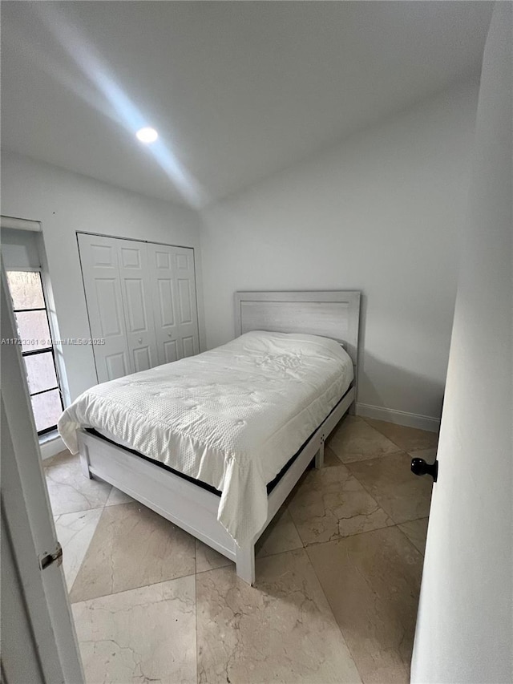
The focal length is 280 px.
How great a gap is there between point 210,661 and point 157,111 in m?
2.83

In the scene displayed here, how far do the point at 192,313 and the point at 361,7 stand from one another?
9.63ft

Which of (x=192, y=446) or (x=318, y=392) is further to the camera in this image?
(x=318, y=392)

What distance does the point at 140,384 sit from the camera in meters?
1.87

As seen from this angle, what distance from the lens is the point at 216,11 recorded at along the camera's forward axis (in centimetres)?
128

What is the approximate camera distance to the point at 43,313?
7.65 feet

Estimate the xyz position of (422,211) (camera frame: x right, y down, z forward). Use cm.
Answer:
(140, -110, 233)

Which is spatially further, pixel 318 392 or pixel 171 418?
pixel 318 392

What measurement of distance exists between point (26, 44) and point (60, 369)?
2094 mm

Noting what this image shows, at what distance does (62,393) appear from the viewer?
98.7 inches

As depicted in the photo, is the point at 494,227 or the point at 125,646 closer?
the point at 494,227

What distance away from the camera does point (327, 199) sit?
2.71 m

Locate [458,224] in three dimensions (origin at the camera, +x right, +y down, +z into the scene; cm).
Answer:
(162, -95, 222)

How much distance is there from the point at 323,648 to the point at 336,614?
14 cm

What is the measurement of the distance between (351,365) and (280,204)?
6.03ft

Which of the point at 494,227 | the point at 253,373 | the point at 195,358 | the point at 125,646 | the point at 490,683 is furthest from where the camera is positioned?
the point at 195,358

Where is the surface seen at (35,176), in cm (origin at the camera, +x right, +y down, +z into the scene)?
(-166, -124, 208)

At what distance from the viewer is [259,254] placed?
319cm

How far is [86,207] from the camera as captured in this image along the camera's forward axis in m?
2.42

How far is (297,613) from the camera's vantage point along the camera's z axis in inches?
46.7

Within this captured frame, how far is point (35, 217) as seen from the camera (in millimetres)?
2102

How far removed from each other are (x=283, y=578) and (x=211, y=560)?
0.37 m

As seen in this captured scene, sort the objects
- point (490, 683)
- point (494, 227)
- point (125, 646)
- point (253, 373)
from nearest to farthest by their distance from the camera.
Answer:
1. point (490, 683)
2. point (494, 227)
3. point (125, 646)
4. point (253, 373)
